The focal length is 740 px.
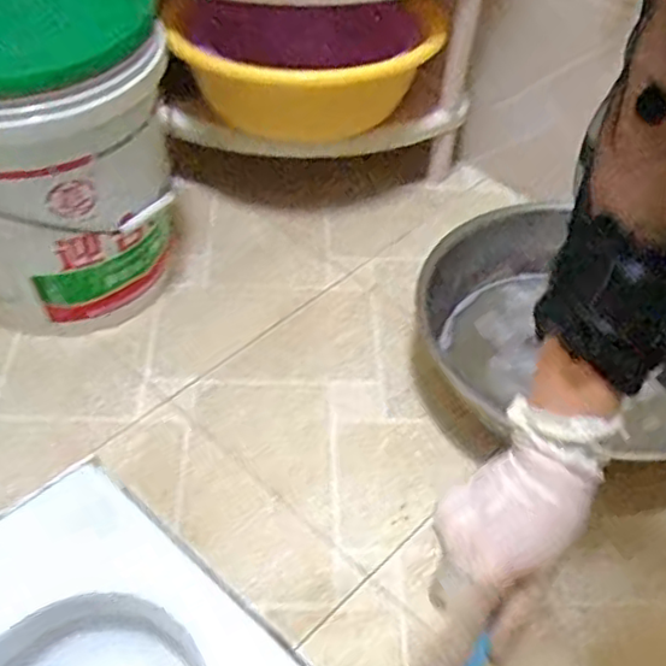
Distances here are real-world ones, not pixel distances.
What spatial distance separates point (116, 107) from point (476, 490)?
48.9 cm

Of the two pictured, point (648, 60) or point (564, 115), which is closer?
point (648, 60)

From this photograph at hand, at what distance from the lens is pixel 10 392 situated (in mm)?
788

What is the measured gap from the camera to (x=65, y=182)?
2.310ft

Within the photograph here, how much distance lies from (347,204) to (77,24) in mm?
390

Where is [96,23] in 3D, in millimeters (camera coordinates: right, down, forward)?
(-274, -356, 885)

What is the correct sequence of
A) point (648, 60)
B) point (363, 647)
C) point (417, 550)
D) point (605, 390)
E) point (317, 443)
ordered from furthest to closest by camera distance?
point (317, 443) > point (417, 550) > point (363, 647) > point (605, 390) > point (648, 60)

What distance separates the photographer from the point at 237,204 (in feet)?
3.239

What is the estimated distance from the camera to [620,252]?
353mm

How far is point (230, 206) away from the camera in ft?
3.235

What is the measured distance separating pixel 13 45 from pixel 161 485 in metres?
0.514

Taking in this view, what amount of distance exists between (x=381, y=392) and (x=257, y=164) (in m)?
0.349

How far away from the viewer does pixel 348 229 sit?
1.004 meters

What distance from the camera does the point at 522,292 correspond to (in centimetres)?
88.8

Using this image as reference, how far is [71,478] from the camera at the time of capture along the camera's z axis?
0.724m

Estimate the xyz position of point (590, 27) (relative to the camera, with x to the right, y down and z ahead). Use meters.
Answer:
(0.296, -0.349, 0.890)

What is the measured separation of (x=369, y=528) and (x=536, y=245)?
1.316ft

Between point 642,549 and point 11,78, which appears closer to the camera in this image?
point 642,549

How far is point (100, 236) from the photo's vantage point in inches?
29.95

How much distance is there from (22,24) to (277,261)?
38.0 centimetres

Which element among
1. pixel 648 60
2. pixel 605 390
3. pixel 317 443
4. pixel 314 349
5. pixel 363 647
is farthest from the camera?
pixel 314 349

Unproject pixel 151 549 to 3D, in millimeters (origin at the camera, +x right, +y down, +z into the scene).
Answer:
(-174, 208, 686)

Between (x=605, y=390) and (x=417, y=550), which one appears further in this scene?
(x=417, y=550)
